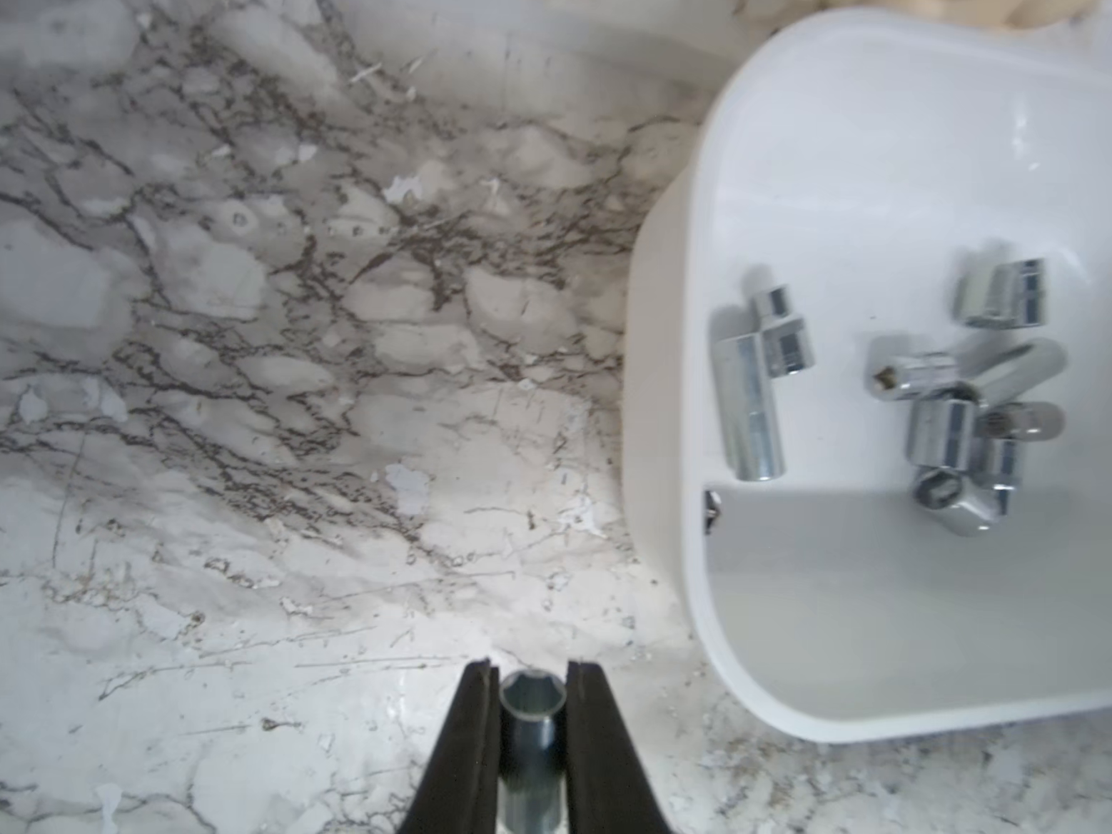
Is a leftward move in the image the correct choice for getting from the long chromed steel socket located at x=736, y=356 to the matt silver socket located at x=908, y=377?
No.

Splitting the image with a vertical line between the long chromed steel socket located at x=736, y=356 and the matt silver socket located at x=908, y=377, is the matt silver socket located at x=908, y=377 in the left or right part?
Right.

